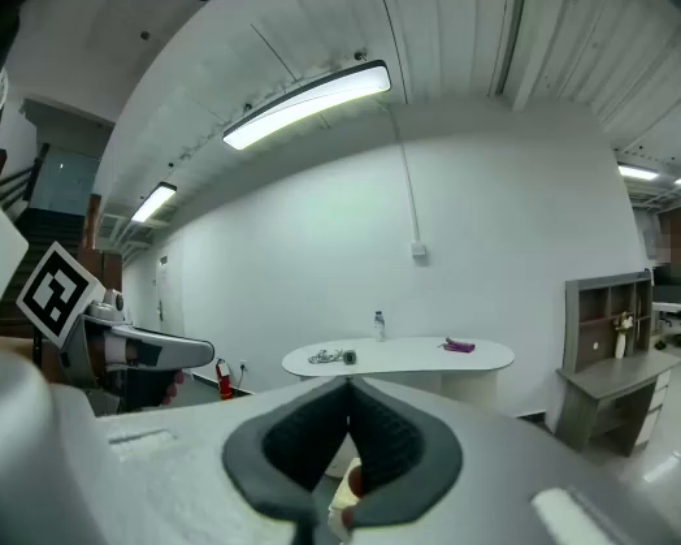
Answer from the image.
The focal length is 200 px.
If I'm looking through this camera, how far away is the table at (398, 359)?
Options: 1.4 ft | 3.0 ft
3.0 ft
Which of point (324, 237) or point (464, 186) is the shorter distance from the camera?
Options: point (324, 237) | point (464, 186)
point (464, 186)
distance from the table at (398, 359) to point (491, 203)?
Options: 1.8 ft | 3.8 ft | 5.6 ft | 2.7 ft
3.8 ft
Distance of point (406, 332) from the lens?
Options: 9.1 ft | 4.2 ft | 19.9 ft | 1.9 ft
4.2 ft
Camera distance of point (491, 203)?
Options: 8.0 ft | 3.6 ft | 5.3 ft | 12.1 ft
3.6 ft
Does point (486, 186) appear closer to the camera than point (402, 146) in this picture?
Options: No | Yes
Yes
